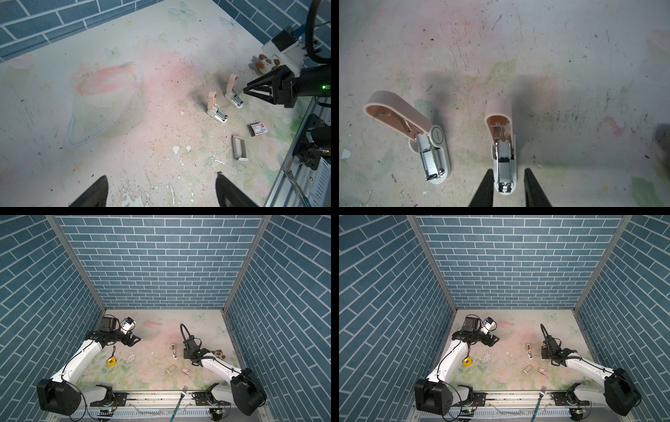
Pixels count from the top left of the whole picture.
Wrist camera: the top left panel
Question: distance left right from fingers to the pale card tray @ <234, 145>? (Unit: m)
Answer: Right: 0.216 meters

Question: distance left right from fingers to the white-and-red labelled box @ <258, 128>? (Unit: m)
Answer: Right: 0.307 meters

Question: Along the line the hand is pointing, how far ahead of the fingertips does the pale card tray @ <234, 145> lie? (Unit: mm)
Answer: About 198 millimeters

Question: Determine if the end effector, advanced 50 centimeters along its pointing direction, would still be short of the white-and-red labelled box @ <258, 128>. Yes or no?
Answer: No

